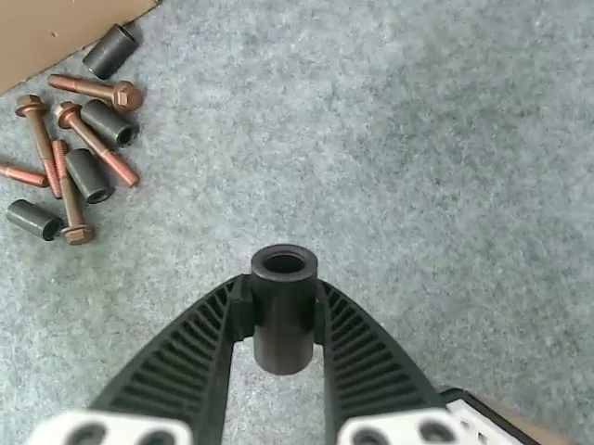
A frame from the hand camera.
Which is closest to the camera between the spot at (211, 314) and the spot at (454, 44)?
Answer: The spot at (211, 314).
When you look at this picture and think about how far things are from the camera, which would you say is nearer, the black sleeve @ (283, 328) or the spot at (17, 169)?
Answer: The black sleeve @ (283, 328).
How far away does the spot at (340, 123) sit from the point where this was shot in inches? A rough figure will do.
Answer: 10 inches.
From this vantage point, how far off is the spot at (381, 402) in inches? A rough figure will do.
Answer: 3 inches.
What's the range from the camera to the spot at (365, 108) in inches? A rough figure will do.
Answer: 10 inches.
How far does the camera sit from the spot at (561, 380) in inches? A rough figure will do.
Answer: 9 inches.
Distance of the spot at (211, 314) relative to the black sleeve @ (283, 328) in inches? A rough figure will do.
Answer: 1 inch.
